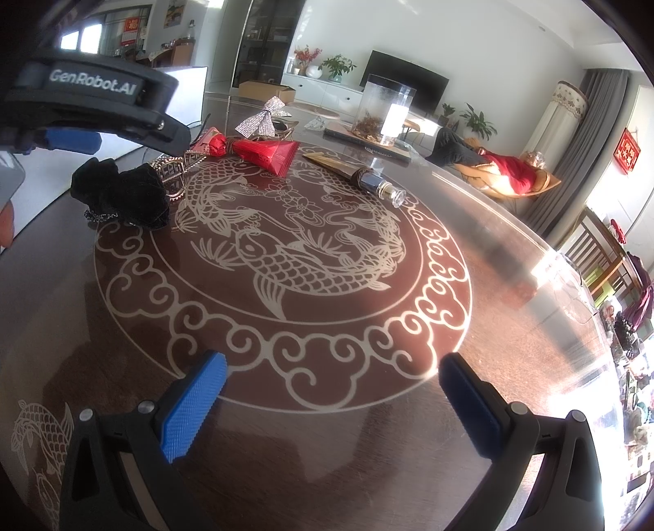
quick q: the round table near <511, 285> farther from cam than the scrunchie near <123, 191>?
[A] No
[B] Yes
B
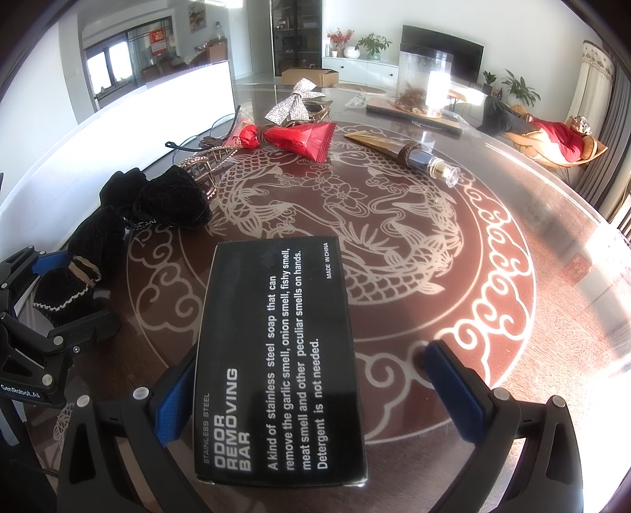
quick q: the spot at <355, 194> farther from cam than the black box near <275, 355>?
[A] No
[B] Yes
B
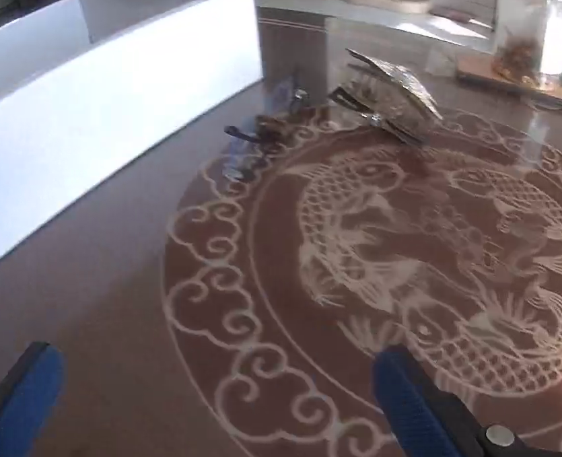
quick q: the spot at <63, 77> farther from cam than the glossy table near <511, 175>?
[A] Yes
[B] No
B
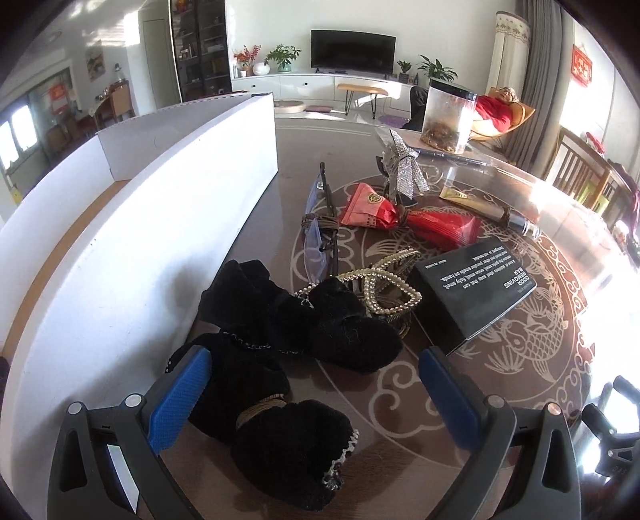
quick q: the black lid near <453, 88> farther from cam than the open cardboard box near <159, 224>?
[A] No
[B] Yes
B
